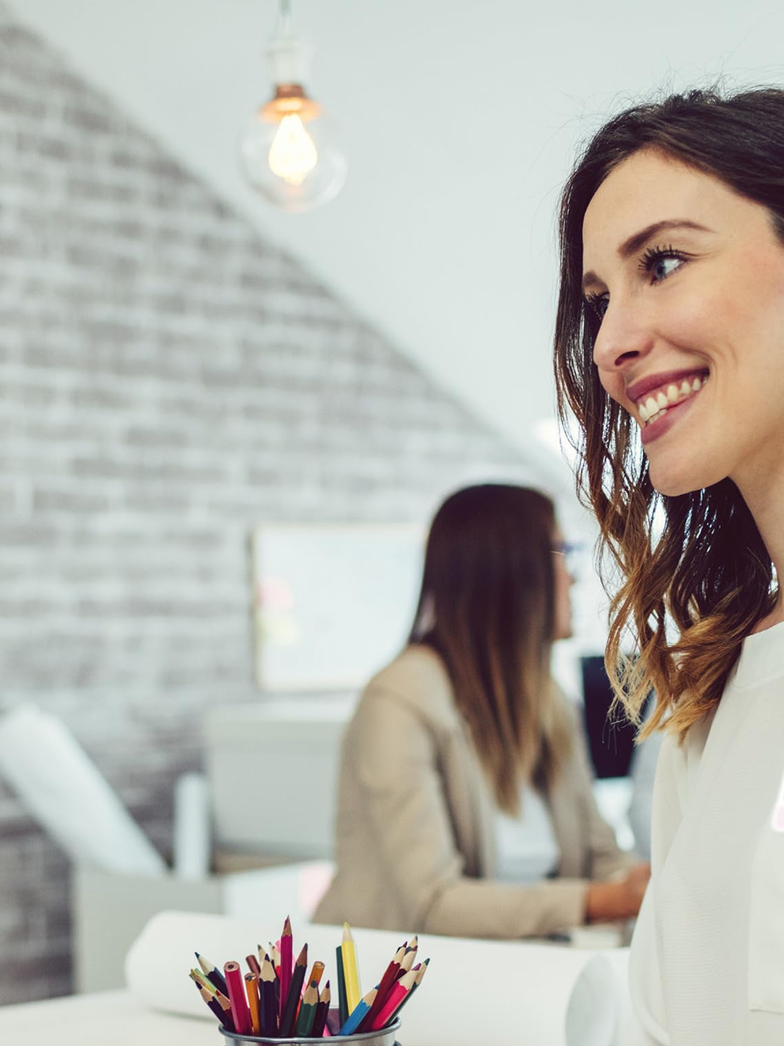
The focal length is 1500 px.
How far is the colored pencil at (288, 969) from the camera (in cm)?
105.5
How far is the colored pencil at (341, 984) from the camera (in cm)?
107.5
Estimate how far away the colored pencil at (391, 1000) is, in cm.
105.4
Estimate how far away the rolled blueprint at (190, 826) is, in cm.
433.6
